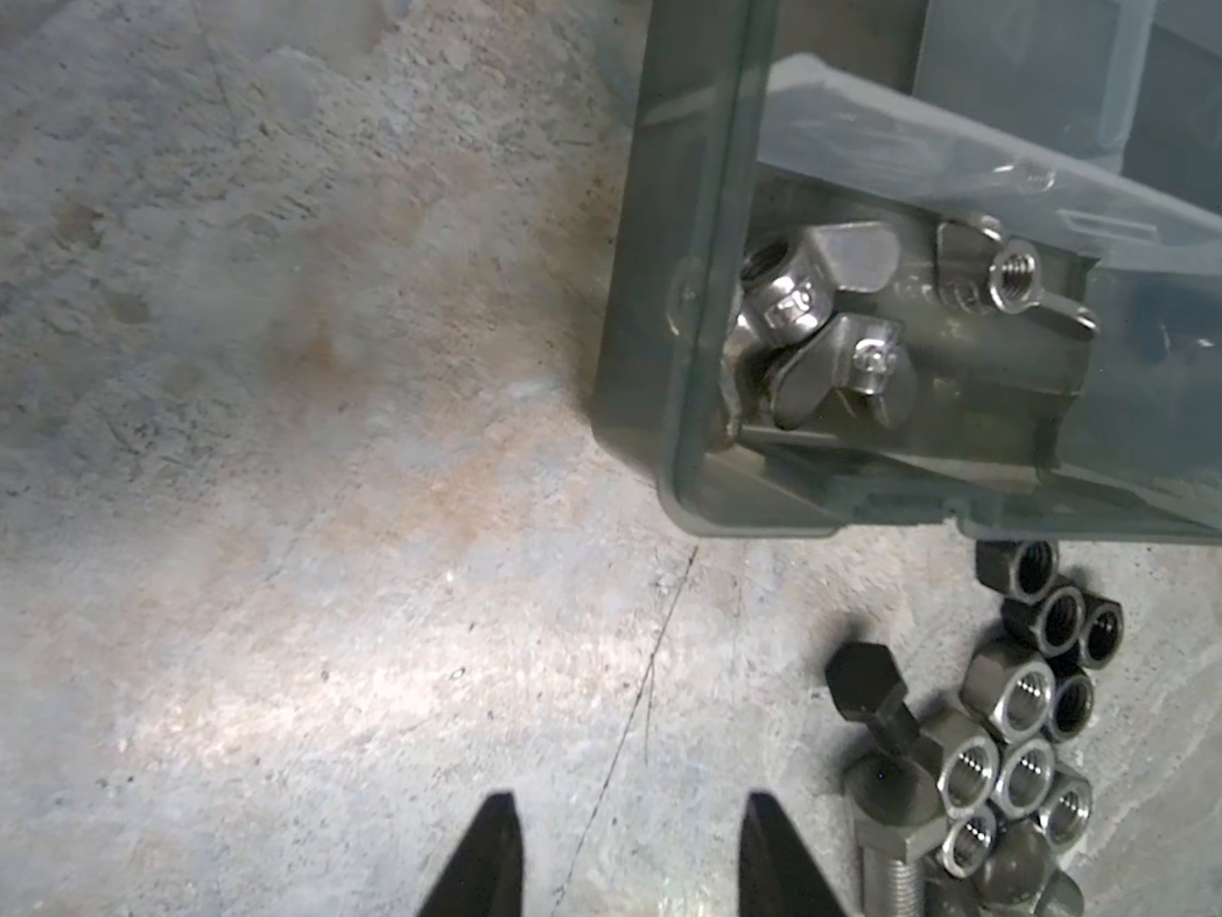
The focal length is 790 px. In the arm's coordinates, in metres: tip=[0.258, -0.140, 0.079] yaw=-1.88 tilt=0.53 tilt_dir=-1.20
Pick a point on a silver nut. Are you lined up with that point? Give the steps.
Silver nut: pixel (1008, 679)
Where the gripper would land: (469, 598)
Offset right in the image ≈ 0.150 m
Offset up in the image ≈ -0.046 m
Image right, in the arm's axes = (cos(yaw), sin(yaw)) = (cos(-1.88), sin(-1.88)) = (-0.304, -0.953)
Image up, in the arm's axes = (-sin(yaw), cos(yaw)) = (0.953, -0.304)
Move = offset right * image right + offset up * image up = 0.150 * (-0.304, -0.953) + (-0.046) * (0.953, -0.304) = (-0.089, -0.129) m
Goal = tip + move = (0.258, -0.140) + (-0.089, -0.129) = (0.169, -0.269) m
Length of the move = sqrt((-0.089)^2 + (-0.129)^2) = 0.157 m
Lined up (within 0.02 m)? 0.157 >= 0.02, so no
